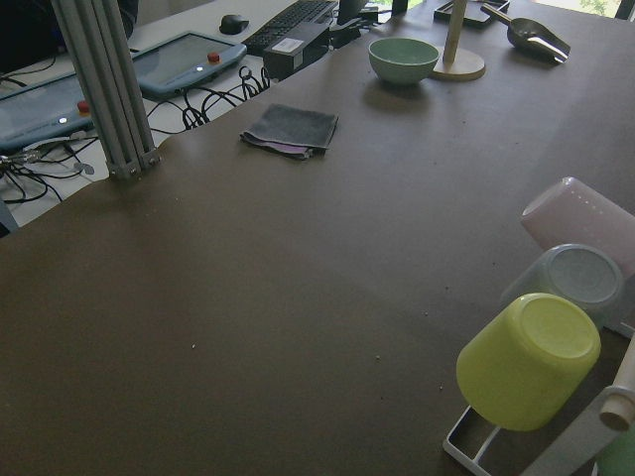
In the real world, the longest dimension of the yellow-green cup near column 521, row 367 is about 9.4 cm.
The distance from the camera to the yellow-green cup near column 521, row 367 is 27.7 cm.
